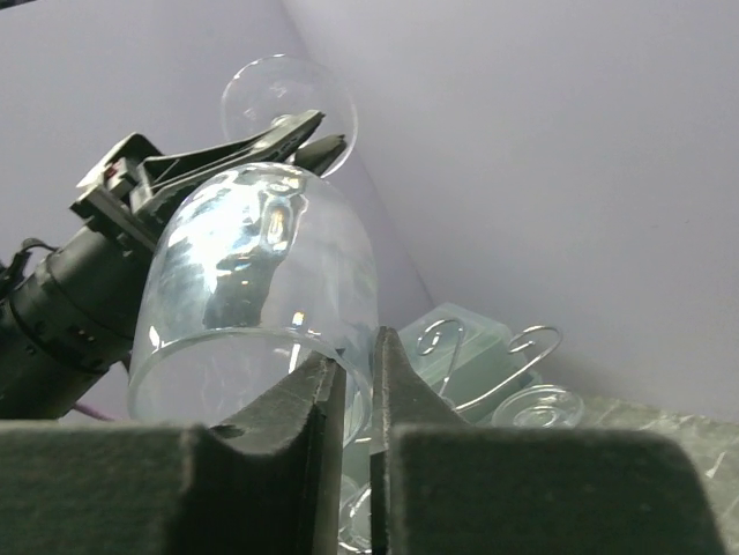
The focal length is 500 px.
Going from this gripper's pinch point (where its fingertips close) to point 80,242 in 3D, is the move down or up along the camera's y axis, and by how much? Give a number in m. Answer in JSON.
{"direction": "up", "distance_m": 0.034}

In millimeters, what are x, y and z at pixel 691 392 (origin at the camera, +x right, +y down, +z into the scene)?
(434, 155, 661)

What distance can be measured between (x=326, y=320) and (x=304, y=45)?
0.91 meters

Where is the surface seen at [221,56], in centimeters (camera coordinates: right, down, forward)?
(-25.2, -37.6, 85.2)

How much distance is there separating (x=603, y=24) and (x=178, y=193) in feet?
1.64

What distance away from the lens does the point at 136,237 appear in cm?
20.7

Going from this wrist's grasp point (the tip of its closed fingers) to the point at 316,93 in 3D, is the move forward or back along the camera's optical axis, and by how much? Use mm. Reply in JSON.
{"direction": "forward", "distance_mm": 93}

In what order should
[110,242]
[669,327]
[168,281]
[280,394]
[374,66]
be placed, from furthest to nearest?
[374,66] > [669,327] > [110,242] > [168,281] > [280,394]

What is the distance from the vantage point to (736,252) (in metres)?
0.53

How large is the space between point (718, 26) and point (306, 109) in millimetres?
424

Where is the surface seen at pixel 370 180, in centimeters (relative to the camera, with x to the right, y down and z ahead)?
(0.2, -18.5, 96.4)

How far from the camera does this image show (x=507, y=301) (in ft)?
2.81

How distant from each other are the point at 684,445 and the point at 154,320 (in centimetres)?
71.8

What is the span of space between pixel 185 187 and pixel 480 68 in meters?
0.55

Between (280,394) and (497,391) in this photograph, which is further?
(497,391)

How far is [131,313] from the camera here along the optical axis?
23.2 centimetres

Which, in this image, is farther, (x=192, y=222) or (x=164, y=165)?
(x=164, y=165)

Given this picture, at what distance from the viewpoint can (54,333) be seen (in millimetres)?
227

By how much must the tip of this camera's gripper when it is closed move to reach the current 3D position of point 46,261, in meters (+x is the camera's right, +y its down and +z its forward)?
(-0.149, -0.025, 0.086)

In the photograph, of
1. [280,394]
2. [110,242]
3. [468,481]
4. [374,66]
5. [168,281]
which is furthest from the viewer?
[374,66]

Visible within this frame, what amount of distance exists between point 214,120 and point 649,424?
822 mm

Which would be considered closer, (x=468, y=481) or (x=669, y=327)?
(x=468, y=481)

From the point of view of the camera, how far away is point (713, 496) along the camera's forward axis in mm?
560

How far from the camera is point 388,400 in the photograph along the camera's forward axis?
89 millimetres

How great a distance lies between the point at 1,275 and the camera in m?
0.24

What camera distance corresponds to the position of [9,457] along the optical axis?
0.03 m

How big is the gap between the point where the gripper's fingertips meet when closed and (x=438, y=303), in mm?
889
